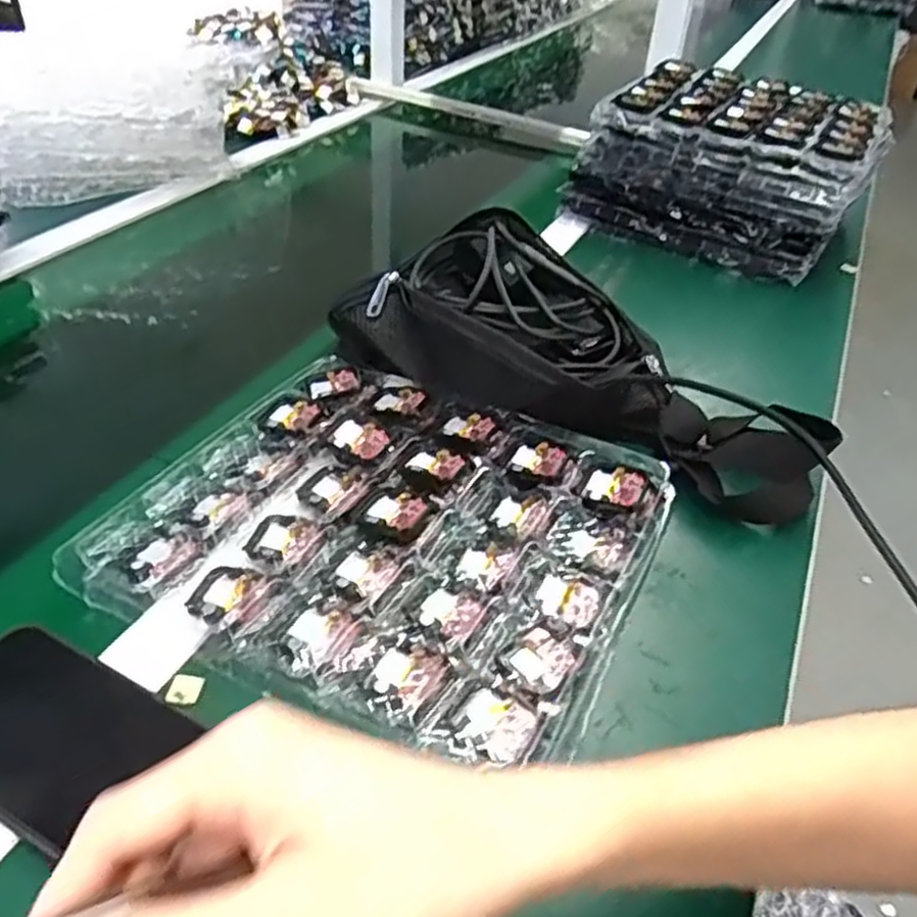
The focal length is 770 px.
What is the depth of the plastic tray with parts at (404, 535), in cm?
48.0
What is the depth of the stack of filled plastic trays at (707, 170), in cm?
91.8
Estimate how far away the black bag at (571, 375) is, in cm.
57.4
